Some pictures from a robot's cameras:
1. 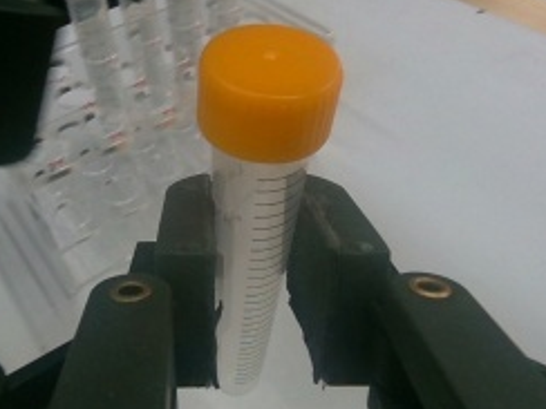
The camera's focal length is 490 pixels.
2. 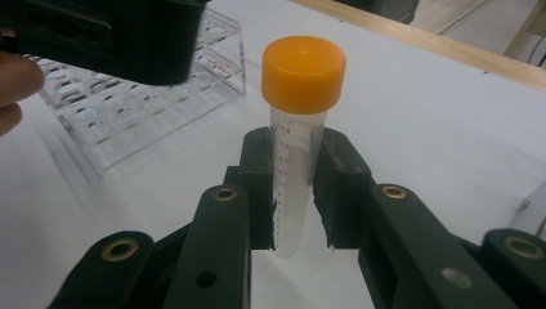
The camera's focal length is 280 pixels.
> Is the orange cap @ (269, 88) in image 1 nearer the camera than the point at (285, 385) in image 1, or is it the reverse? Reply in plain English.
When the orange cap @ (269, 88) in image 1 and the point at (285, 385) in image 1 are compared by distance to the camera, the closer is the orange cap @ (269, 88) in image 1.
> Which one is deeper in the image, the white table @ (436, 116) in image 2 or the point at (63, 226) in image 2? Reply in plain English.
Given the point at (63, 226) in image 2 and the white table @ (436, 116) in image 2, the farther one from the lens is the white table @ (436, 116) in image 2.
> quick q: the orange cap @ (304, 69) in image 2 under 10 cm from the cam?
yes
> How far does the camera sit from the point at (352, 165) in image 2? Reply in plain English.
The point at (352, 165) in image 2 lies at roughly 7.8 cm from the camera.
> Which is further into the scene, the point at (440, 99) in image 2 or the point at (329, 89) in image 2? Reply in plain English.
Between the point at (440, 99) in image 2 and the point at (329, 89) in image 2, the more distant from the lens is the point at (440, 99) in image 2.
